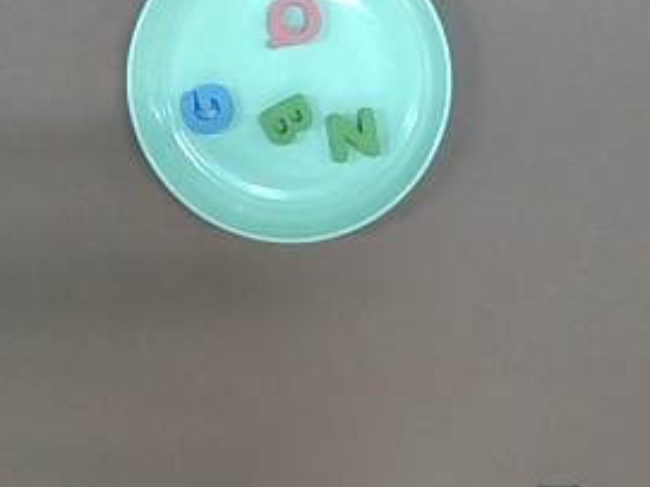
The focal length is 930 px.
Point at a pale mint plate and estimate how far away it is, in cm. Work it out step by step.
Location: (269, 195)
Edge pixels: (125, 81), (452, 81)
Apparent span = 452 − 125 = 327 px
Real span ≈ 19.9 cm
Depth = focal length × real span ÷ apparent span = 930 × 19.9 ÷ 327 = 56.6 cm
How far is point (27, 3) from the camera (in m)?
0.586
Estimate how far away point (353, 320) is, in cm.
62.0
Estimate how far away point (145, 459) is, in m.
0.644
